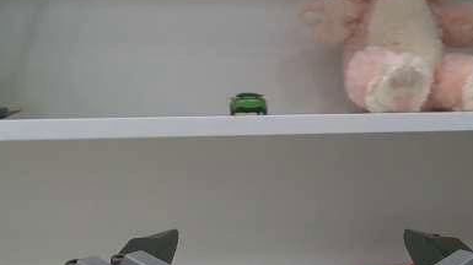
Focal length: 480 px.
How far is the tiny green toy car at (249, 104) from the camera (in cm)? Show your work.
Real size: about 3.8 cm
Opposite edges: (230, 104), (265, 104)
Size in pixels = 265 - 230 = 35 px
Depth = focal length * real size / size in pixels = 480 * 3.8 / 35 = 52.1 cm
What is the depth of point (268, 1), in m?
0.683
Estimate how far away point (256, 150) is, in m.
0.689
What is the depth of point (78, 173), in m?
0.664
